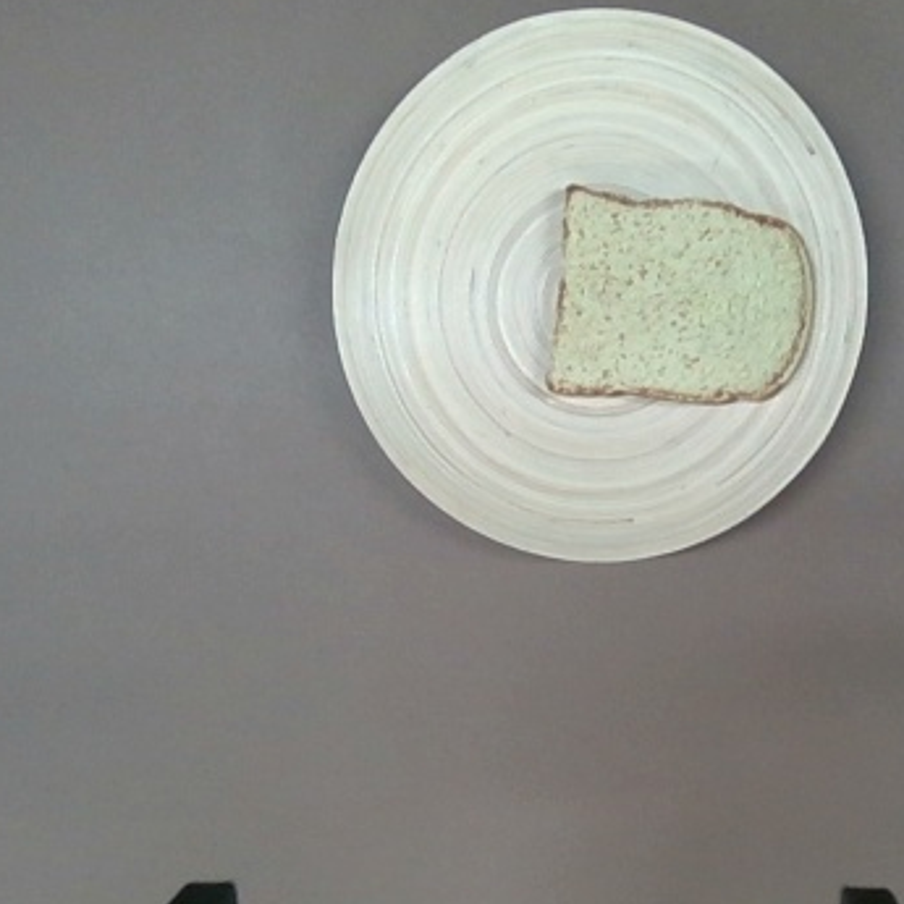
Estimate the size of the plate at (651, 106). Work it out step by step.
True size ~ 30.6 cm
Edges: (600, 9), (600, 559)
Size in the image = 559 - 9 = 550 px
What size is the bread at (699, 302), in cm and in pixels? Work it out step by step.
True size ~ 14.0 cm
Edges: (562, 289), (809, 313)
Size in the image = sqrt((809 - 562)**2 + (313 - 289)**2) = 248 px
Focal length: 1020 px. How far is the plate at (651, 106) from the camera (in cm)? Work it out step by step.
Depth = focal length * true size / size in the image = 1020 * 30.6 / 550 = 56.7 cm
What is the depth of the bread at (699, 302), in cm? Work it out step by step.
Depth = focal length * true size / size in the image = 1020 * 14.0 / 248 = 57.6 cm
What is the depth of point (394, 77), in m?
0.595
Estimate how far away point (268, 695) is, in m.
0.660
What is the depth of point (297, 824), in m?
0.674
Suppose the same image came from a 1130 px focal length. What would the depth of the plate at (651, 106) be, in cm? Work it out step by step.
Depth = focal length * true size / size in the image = 1130 * 30.6 / 550 = 62.9 cm
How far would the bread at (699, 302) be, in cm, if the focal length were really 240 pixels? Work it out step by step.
Depth = focal length * true size / size in the image = 240 * 14.0 / 248 = 13.5 cm
